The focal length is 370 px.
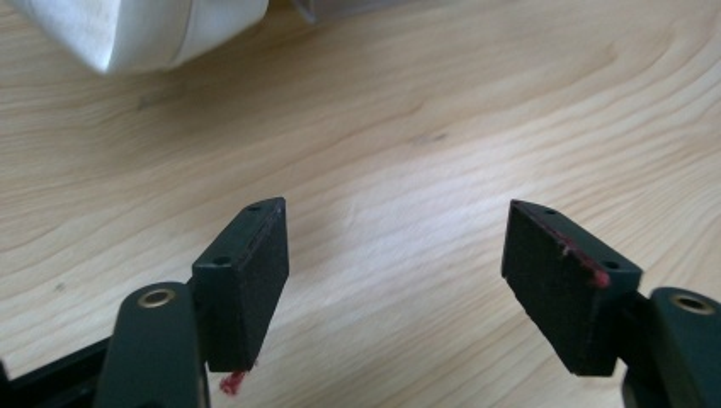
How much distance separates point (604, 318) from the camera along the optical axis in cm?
7.0

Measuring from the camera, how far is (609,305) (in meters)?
0.069

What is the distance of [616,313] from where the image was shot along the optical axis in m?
0.070

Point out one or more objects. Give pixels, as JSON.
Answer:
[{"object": "white cloth bag", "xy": [145, 29]}]

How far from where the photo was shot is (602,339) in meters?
0.071
